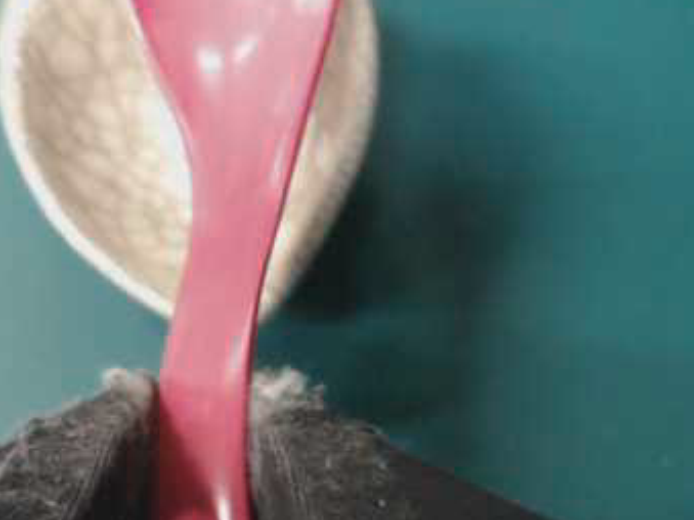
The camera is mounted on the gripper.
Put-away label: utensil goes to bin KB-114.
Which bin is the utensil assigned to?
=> KB-114
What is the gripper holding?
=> A pink spoon
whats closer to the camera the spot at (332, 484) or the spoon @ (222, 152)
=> spot at (332, 484)
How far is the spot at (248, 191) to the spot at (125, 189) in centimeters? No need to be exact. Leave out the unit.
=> 8
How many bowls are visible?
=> One
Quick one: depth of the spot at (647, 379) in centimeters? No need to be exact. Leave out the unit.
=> 21
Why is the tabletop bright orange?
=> It isn't; it's teal
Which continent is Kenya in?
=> Africa
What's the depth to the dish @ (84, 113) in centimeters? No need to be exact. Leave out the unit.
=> 24
